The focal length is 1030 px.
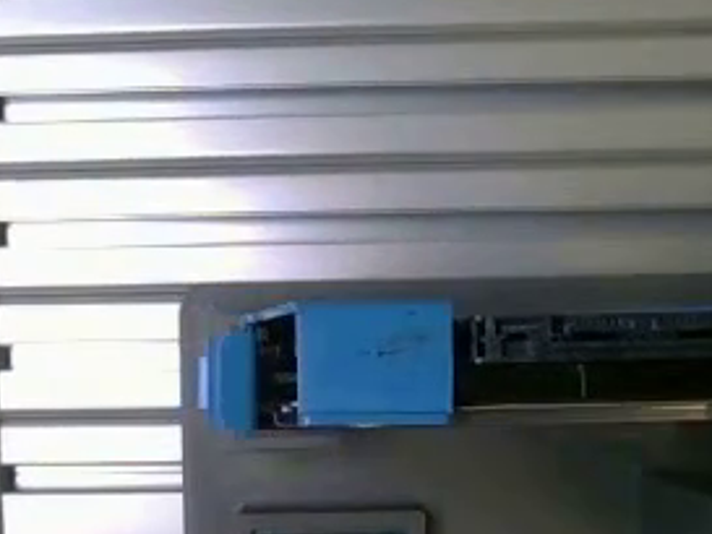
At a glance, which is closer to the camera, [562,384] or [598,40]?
[562,384]

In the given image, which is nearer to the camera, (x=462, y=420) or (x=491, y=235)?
(x=462, y=420)

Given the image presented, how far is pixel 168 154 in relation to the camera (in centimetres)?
32.4

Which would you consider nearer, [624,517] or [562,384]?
[562,384]

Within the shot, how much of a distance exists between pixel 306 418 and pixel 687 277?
0.665 ft

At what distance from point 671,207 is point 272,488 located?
15.1 cm

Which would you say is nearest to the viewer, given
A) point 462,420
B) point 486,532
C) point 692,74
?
point 462,420

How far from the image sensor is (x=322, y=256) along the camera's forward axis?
32.6cm

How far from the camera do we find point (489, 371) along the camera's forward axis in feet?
0.57

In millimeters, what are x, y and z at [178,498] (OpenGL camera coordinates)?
(-56, -73, -315)

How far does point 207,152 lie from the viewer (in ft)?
1.07

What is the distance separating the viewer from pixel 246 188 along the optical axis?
32.6 centimetres

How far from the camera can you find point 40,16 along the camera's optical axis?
322 millimetres

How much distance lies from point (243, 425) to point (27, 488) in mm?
186

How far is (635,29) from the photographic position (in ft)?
1.11

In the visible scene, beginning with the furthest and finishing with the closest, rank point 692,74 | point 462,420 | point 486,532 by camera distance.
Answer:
point 692,74 → point 486,532 → point 462,420

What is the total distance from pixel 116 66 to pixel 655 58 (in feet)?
0.54

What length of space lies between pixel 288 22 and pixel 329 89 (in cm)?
2.4

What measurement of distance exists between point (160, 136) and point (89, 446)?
0.10 metres

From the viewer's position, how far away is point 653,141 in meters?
0.34

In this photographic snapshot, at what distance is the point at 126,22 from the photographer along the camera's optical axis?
1.065 ft

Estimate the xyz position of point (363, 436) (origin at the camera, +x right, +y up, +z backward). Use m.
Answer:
(0.002, -0.052, -0.315)

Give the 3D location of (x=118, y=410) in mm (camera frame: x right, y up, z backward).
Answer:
(-75, -45, -318)
